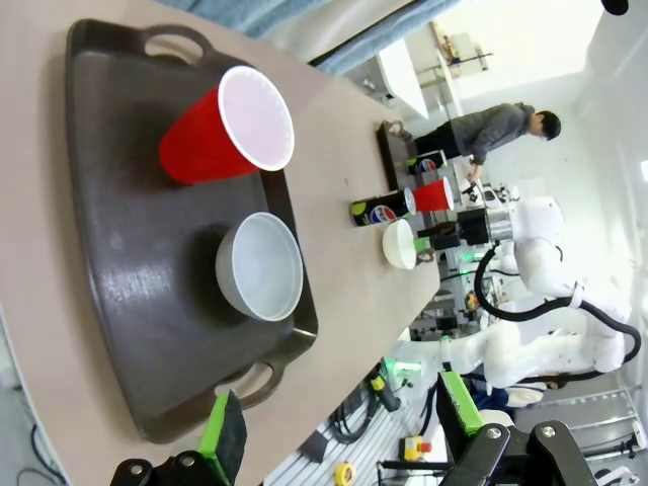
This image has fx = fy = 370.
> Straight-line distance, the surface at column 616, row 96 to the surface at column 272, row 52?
around 473.1 centimetres
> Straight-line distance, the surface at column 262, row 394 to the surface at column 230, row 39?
around 46.3 centimetres
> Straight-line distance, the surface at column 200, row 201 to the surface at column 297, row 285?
around 14.1 centimetres
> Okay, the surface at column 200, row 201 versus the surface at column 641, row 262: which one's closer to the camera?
the surface at column 200, row 201
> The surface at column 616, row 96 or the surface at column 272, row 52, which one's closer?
the surface at column 272, row 52
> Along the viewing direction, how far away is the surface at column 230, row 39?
around 45.4 centimetres
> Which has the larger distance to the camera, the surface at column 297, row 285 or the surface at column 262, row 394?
the surface at column 297, row 285
